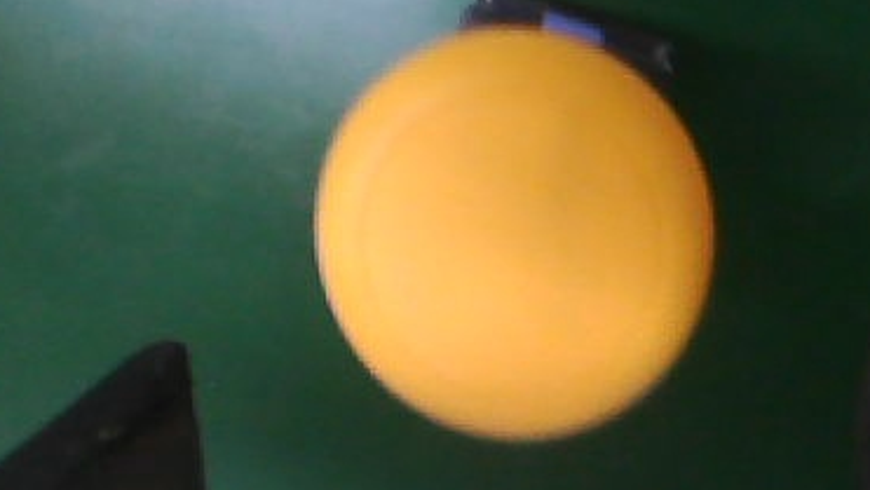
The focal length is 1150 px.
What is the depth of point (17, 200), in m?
0.188
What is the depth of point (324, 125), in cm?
18.4
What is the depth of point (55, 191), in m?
0.188
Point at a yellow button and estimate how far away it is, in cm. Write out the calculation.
Location: (517, 200)
Edges: (513, 29), (513, 437)
Span in pixels = 437 − 29 = 408 px
Real span ≈ 4.3 cm
Distance from the camera = focal length × real span ÷ span in pixels = 1150 × 4.3 ÷ 408 = 12.1 cm
